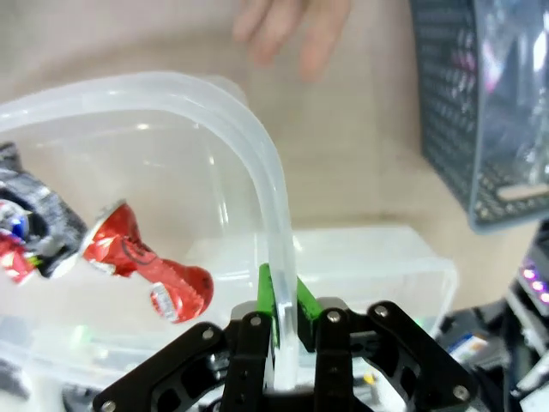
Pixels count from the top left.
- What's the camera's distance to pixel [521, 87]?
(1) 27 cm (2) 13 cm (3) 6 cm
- 1
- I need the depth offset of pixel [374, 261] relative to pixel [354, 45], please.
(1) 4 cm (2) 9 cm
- 1
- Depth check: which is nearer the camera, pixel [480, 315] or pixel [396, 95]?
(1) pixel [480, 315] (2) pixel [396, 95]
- 2
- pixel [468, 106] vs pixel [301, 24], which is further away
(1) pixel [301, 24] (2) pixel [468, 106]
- 1
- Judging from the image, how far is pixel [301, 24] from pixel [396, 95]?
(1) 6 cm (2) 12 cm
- 2
